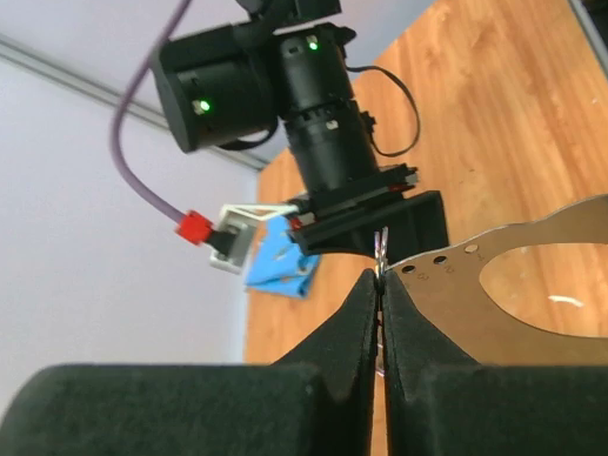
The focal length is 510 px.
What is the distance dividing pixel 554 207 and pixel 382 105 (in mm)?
399

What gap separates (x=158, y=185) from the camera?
1.02 m

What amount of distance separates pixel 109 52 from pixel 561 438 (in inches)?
41.46

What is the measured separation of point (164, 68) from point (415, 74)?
1.724 feet

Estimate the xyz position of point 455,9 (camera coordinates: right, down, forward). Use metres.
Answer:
(0.225, -0.324, 0.720)

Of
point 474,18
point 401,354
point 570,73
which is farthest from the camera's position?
point 474,18

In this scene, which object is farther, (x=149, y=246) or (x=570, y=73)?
(x=149, y=246)

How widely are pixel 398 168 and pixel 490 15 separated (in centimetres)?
42.8

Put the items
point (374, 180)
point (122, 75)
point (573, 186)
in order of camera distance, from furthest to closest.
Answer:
point (122, 75)
point (573, 186)
point (374, 180)

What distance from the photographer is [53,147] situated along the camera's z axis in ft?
3.06

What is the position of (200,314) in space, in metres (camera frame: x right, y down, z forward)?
(-0.177, 0.152, 0.936)

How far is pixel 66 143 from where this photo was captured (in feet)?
3.12

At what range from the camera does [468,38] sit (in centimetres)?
67.2

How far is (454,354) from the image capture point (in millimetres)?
85

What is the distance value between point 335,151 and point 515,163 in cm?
27.6

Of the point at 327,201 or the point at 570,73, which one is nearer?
the point at 327,201

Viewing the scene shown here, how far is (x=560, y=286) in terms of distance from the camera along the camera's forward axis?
1.427ft

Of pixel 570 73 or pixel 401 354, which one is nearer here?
pixel 401 354

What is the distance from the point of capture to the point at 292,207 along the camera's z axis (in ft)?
1.14

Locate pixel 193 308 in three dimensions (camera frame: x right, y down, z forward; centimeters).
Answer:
(-18.9, 14.1, 93.5)

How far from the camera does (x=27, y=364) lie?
0.76 m

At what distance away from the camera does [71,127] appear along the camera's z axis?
3.183 ft

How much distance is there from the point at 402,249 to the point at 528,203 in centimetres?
22.0
